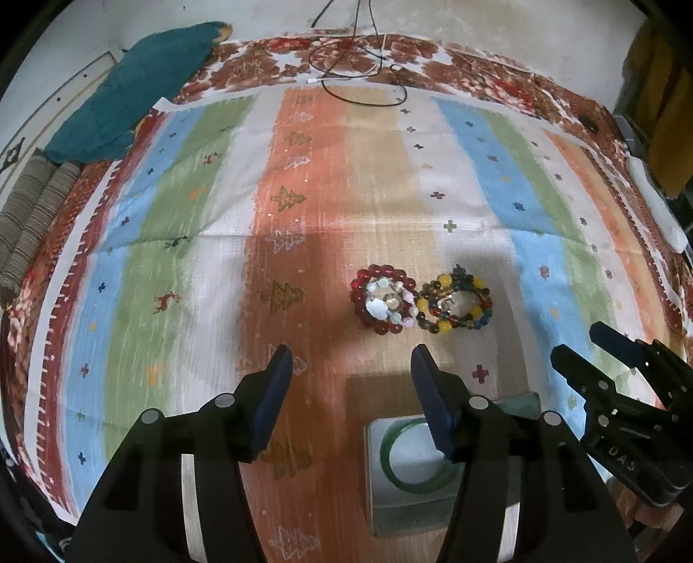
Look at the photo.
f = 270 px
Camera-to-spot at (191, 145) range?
13.9 inches
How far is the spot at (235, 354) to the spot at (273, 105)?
17.5 inches
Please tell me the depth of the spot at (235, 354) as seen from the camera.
8.5 inches
